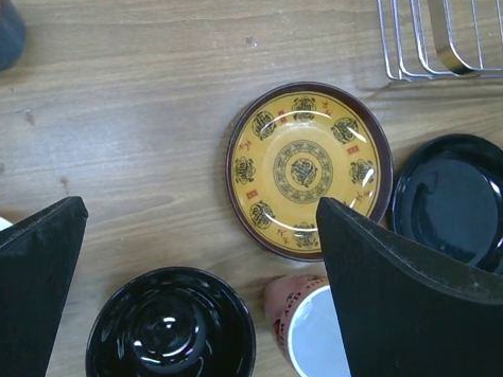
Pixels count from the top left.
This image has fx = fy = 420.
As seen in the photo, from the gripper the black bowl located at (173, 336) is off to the left.
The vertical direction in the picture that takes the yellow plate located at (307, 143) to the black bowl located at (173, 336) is down.
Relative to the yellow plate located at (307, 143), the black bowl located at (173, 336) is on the left in the image.
